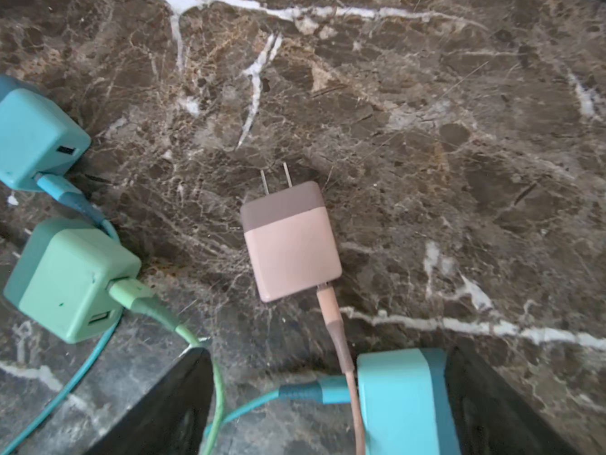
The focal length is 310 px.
- For the pink plug @ x=293, y=248, the stationary target, which direction must the light-blue charger plug @ x=404, y=404 be moved horizontally in the image?
- left
- To get to the pink plug @ x=293, y=248, what vertical direction in the photo does the light-blue charger plug @ x=404, y=404 need to move in?
- up
